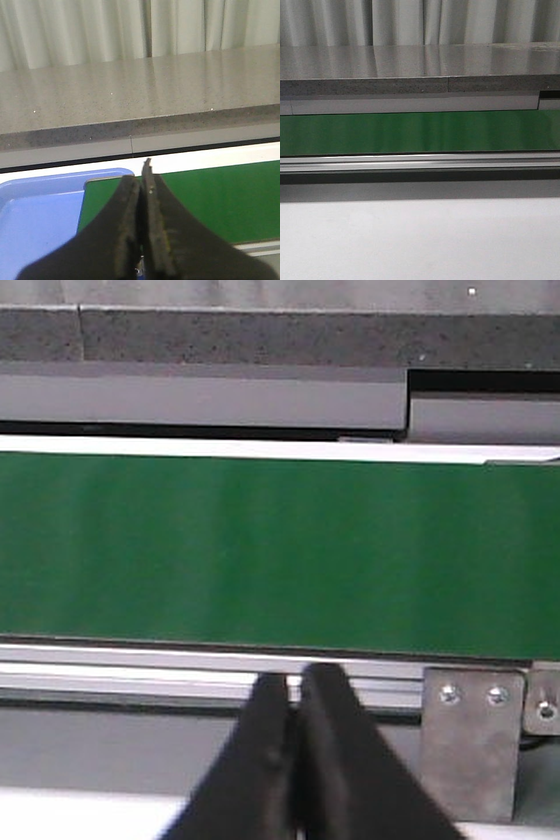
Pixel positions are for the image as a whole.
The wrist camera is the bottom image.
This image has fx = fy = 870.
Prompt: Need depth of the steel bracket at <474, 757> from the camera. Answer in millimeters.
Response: Approximately 311 mm.

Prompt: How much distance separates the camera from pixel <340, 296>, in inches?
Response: Somewhere near 22.8 in.

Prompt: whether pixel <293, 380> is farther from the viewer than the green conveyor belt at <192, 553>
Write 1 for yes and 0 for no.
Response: 1

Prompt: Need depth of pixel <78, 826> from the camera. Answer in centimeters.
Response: Approximately 33.2 cm.

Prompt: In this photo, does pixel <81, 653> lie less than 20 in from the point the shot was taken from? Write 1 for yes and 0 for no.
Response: 1

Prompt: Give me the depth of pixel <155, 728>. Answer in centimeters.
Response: It's roughly 37.4 cm from the lens.

